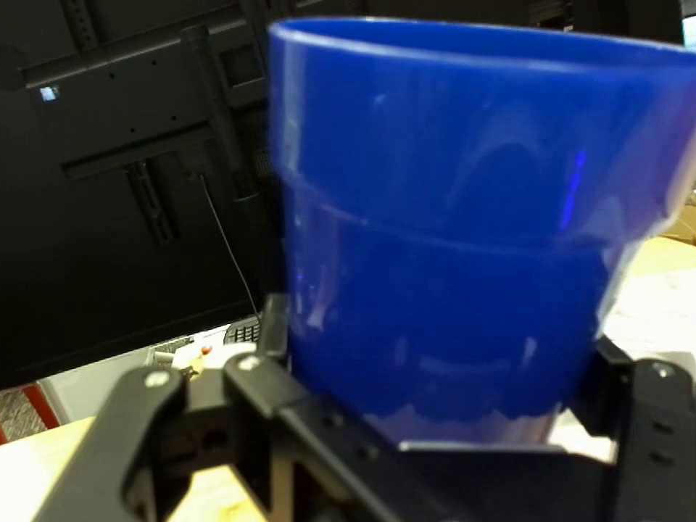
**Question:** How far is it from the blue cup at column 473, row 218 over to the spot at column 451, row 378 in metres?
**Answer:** Straight line: 0.039m.

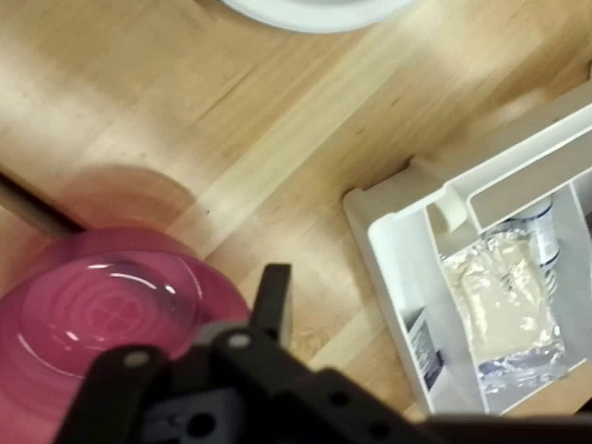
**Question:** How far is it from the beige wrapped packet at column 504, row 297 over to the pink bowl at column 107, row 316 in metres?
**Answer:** Straight line: 0.225m.

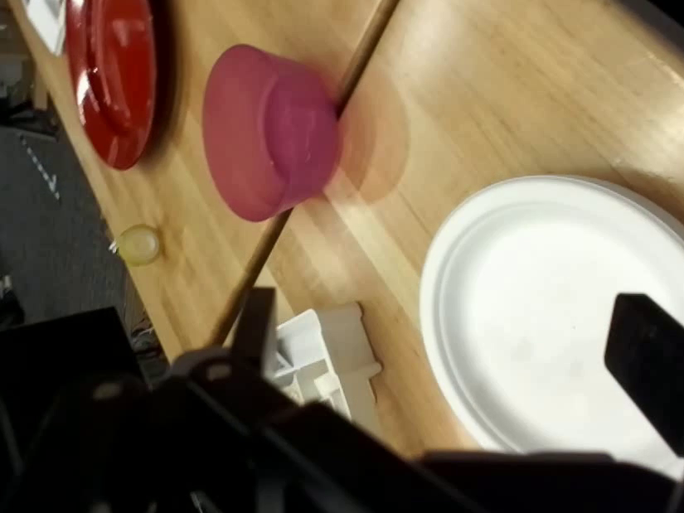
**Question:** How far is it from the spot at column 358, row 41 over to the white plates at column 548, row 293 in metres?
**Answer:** Straight line: 0.196m.

